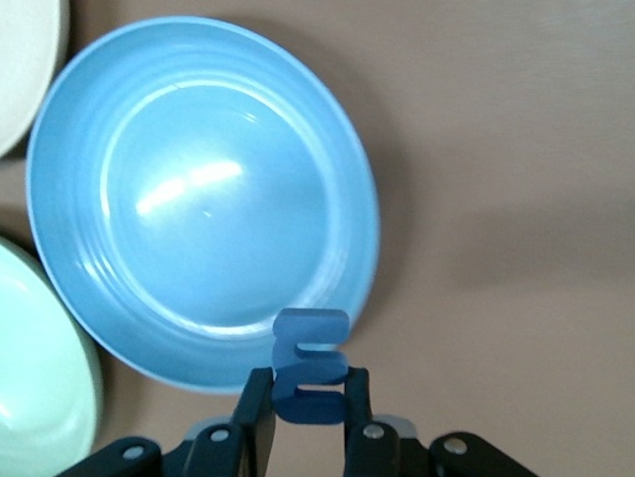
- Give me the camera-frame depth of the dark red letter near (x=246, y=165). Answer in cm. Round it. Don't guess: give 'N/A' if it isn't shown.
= N/A
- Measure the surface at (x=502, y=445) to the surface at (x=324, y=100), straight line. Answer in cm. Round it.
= 21
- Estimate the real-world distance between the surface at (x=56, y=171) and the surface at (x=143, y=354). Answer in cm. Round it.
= 12
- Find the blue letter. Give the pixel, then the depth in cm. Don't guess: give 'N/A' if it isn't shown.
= (x=309, y=366), 14 centimetres
